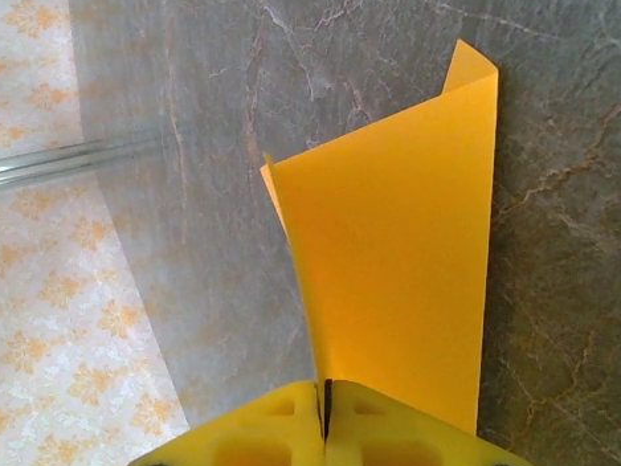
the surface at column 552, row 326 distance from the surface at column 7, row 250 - 798 mm
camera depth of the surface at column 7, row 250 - 745 mm
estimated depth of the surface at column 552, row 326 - 108 mm
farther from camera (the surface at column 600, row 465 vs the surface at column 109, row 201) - the surface at column 109, row 201
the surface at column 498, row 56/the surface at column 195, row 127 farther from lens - the surface at column 195, row 127
